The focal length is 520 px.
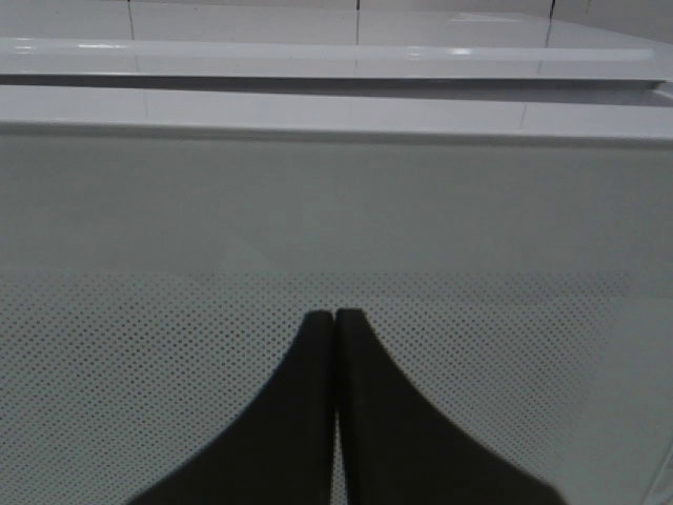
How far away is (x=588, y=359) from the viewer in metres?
0.160

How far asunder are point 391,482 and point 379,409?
1.9 centimetres

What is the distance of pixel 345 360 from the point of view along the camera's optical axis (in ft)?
0.311

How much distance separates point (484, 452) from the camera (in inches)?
2.62

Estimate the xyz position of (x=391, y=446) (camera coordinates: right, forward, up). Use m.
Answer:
(0.007, 0.068, -0.028)

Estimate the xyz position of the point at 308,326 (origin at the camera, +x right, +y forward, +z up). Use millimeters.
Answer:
(-5, 108, -20)

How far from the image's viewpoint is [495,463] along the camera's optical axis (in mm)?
64

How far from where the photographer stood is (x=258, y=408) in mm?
80

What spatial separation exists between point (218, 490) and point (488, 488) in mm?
30

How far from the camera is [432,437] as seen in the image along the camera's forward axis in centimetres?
7.0

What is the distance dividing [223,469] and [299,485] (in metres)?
0.010

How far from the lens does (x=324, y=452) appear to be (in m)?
0.070

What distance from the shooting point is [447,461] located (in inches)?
2.52

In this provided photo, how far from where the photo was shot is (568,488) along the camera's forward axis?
184 millimetres

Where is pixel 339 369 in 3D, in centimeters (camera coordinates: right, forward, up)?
(0.1, 10.2, -2.7)

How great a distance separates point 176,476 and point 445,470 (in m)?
0.032
